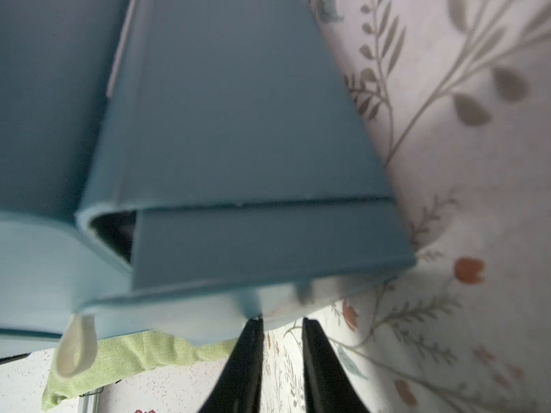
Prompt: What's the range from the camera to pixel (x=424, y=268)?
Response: About 2.4 inches from the camera.

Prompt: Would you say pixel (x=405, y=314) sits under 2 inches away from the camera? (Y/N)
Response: N

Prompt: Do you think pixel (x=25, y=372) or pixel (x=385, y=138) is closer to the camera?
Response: Pixel (x=385, y=138) is closer.

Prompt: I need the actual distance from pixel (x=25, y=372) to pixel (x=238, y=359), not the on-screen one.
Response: Approximately 32.8 inches.

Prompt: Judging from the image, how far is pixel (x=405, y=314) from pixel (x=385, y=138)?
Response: It comes to 2.0 inches.

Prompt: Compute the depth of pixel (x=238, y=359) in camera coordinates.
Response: It's roughly 2.9 inches from the lens.

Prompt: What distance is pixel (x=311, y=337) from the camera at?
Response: Estimated at 3.3 inches.

